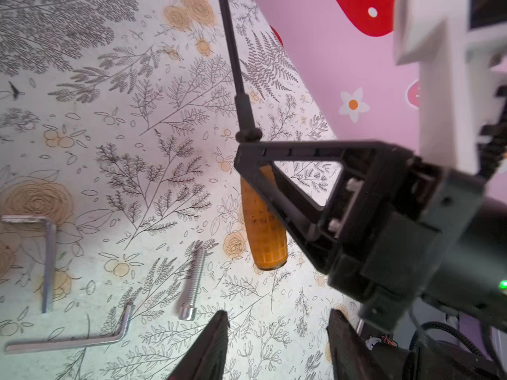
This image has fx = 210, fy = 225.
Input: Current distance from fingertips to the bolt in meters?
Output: 0.142
